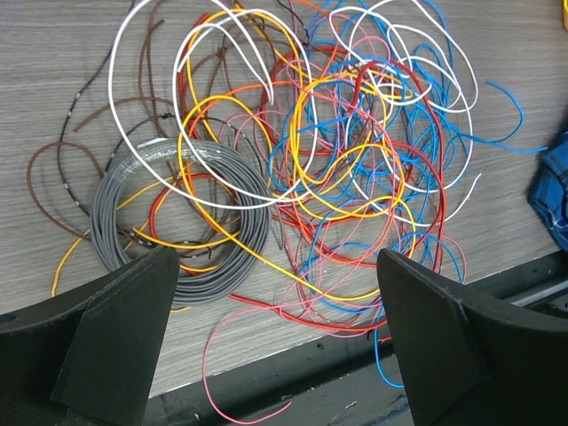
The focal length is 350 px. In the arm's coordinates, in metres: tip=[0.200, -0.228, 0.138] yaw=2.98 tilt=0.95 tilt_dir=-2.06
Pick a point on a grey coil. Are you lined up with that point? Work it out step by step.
Grey coil: at (206, 287)
Where the gripper would land if it went straight down: (211, 240)
Offset right in the image ~ -0.006 m
Offset up in the image ~ -0.033 m
Image right, in the arm's axes = (cos(yaw), sin(yaw)) = (cos(2.98), sin(2.98)) = (-0.987, 0.161)
Image up, in the arm's axes = (-sin(yaw), cos(yaw)) = (-0.161, -0.987)
Move = offset right * image right + offset up * image up = -0.006 * (-0.987, 0.161) + (-0.033) * (-0.161, -0.987) = (0.011, 0.032) m
Target = tip + move = (0.200, -0.228) + (0.011, 0.032) = (0.211, -0.196) m
Distance to move = sqrt(0.011**2 + 0.032**2) = 0.034 m
Lined up (within 0.02 m)? 0.034 >= 0.02, so no
